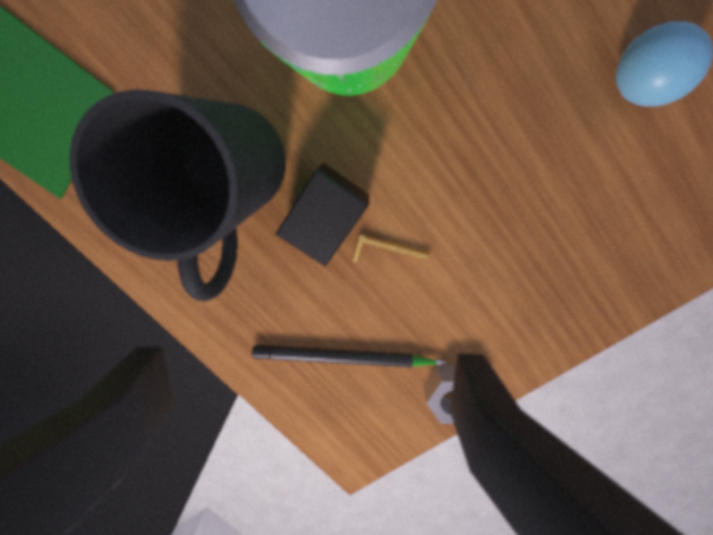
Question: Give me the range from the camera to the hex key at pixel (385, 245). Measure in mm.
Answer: About 261 millimetres.

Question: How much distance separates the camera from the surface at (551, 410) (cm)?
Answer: About 137.1 centimetres from the camera.

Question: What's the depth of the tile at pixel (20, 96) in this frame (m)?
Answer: It's 0.235 metres away.

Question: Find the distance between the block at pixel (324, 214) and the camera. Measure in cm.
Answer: I'd estimate 21.9 centimetres.

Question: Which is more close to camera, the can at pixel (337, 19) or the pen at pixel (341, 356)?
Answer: The can is in front.

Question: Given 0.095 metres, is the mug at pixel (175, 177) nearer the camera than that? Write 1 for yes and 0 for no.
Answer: 0

